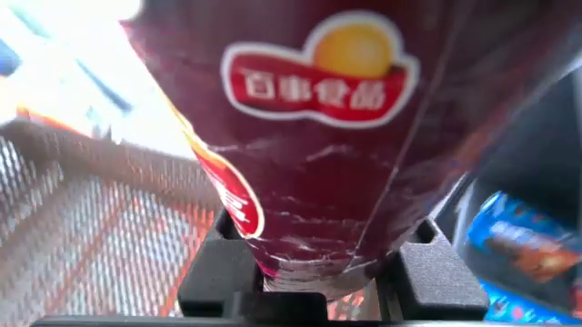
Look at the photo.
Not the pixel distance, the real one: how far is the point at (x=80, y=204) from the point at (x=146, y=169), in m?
0.131 meters
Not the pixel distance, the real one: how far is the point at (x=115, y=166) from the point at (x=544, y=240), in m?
0.659 meters
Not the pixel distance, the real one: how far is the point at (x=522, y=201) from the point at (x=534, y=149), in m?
0.113 meters
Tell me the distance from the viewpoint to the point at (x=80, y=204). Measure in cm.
40.9 centimeters
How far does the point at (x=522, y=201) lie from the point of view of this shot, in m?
0.565 meters
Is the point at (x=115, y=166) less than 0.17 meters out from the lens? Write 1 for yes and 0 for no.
0
